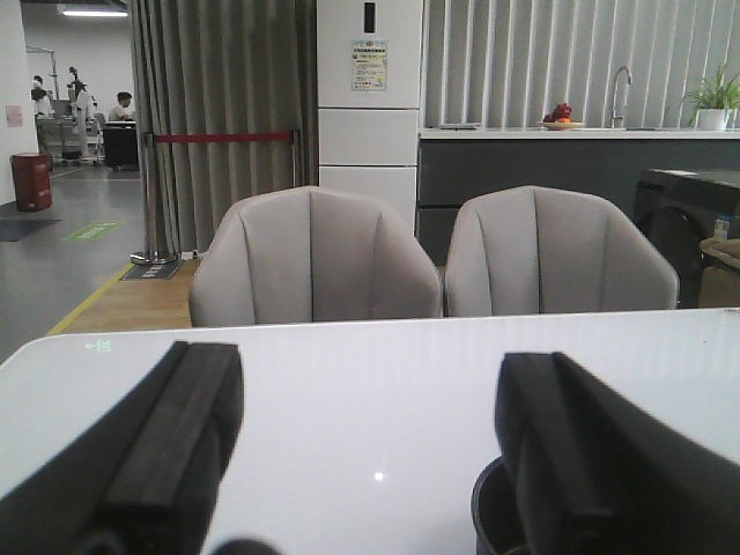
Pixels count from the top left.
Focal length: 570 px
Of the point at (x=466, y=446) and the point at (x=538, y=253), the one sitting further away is the point at (x=538, y=253).
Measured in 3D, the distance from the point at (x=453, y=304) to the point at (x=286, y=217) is 38.0 centimeters.
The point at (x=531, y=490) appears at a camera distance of 9.6 centimeters.
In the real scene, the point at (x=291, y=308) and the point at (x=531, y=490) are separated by 108.2 centimeters, point to point.
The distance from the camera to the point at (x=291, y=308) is 116.0 centimeters.
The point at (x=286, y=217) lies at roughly 116.1 centimeters from the camera.
